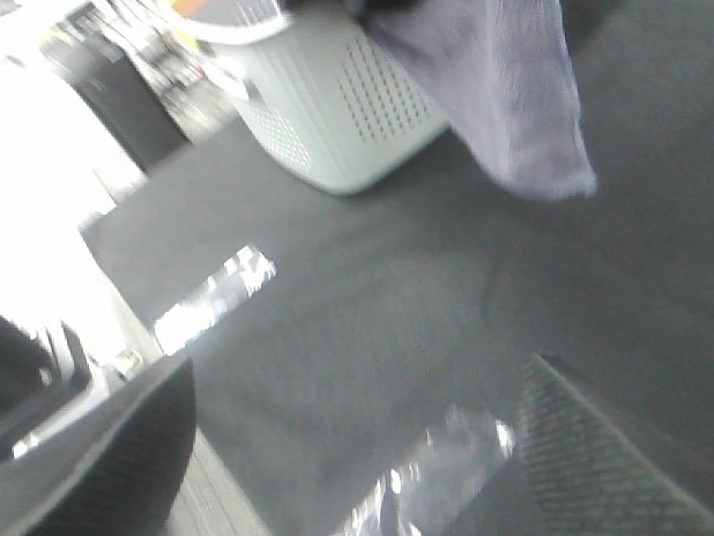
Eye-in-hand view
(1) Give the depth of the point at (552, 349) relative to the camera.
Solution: about 40.7 cm
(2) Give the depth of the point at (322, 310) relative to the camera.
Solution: about 52.0 cm
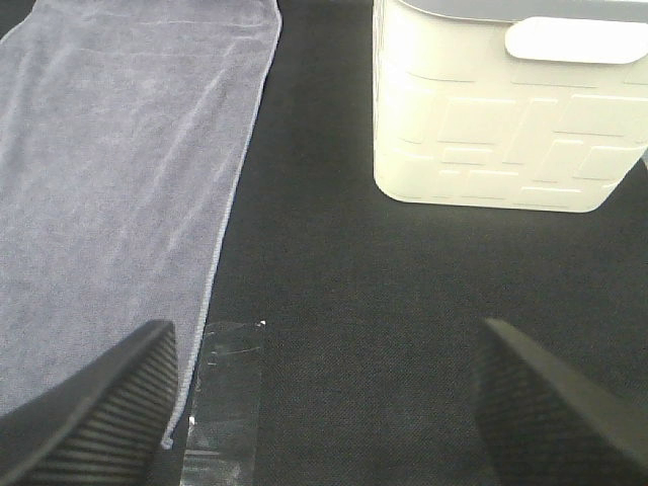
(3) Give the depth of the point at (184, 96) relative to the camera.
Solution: about 54.2 cm
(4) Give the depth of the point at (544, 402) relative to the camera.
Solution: about 8.8 cm
